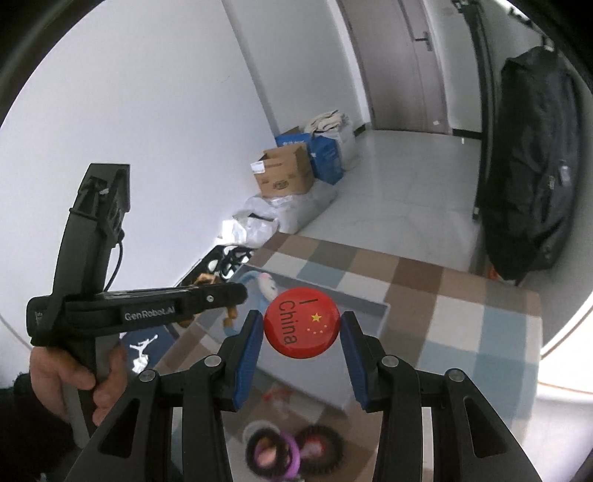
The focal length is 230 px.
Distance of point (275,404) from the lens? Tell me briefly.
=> Close to 0.187 m.
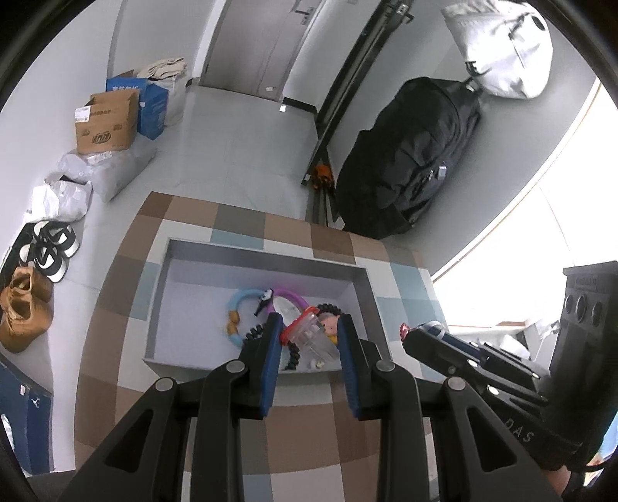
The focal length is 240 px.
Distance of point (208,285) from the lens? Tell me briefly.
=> Close to 0.214 m.
